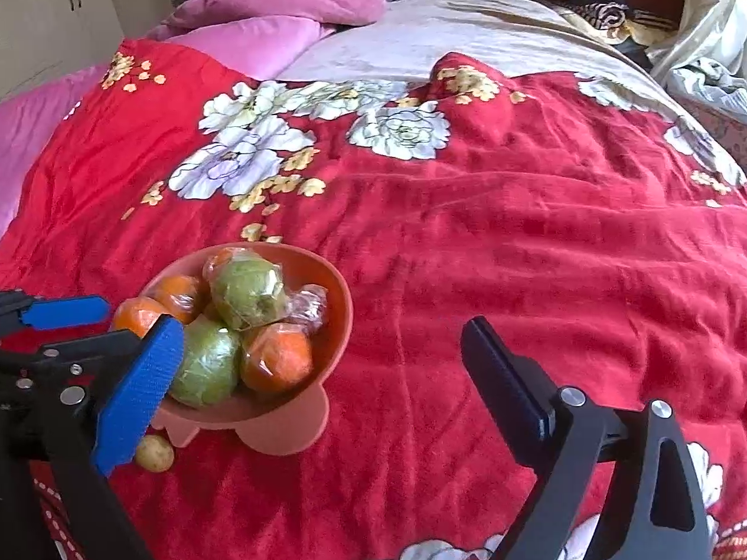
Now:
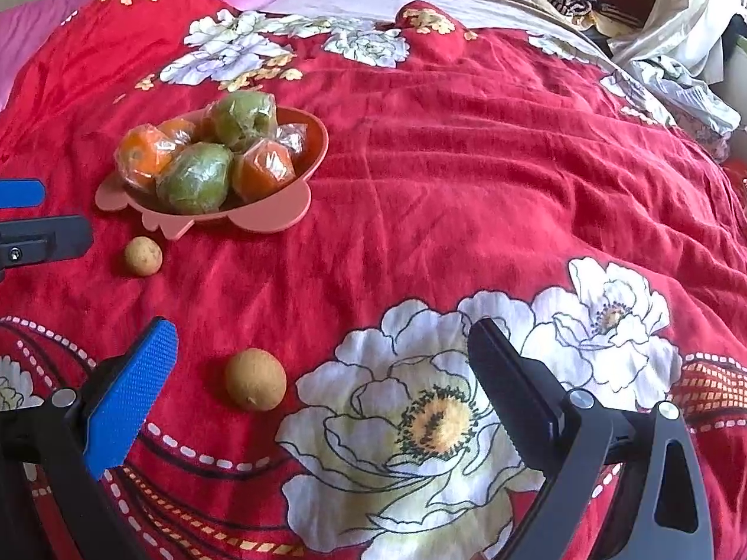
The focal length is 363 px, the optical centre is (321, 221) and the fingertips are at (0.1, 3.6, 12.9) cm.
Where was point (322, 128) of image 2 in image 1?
[345, 291]
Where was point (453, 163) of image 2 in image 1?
[507, 333]
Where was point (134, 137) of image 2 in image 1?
[126, 315]
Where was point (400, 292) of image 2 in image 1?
[424, 533]
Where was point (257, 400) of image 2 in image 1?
out of view
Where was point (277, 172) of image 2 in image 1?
[288, 372]
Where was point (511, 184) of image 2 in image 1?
[575, 357]
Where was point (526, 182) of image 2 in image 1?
[593, 348]
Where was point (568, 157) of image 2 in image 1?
[644, 300]
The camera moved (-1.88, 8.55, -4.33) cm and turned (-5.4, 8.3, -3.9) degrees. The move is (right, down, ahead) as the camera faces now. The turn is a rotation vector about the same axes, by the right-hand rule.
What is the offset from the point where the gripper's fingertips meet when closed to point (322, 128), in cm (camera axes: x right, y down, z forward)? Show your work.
In image 1: (345, 291)
Lens distortion: small
With the camera's turn undone = (345, 291) rotated by (5.4, -8.3, 3.9) degrees = (289, 256)
Disparity in y = 256 − 128 = 128 px
Pixels from centre = 256 − 221 = 35 px
Depth = (focal length × move down − pixels from centre × move ahead) / disparity = (363 × 8.55 − 35 × (-4.33)) / 128 = (3103.65 − (-151.55)) / 128 = 3255.2 / 128 = 25.4 cm
Right of the camera = (x − centre x) × depth / focal length = (322 − 321) × 25.4 / 363 = 0.1 cm
Down from the camera = (y − centre y) × depth / focal length = (128 − 221) × 25.4 / 363 = -6.5 cm
From the fingertips = (right, down, depth) − fingertips = (0.1, -6.5, 25.4) − (0.1, 3.6, 12.9) = (0.0, -10.1, 12.5) cm
Is that point where the fingertips would close? no
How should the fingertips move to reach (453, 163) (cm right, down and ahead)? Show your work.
In image 1: (507, 333)
Lens distortion: too large to triangulate
Depth ≈ 22.2 cm
Right of the camera ≈ 8.5 cm
Down from the camera ≈ -3.8 cm
From the fingertips = (right, down, depth) − fingertips = (8.5, -3.8, 22.2) − (0.1, 3.6, 12.9) = (8.4, -7.4, 9.3) cm
Is that point where the fingertips would close? no
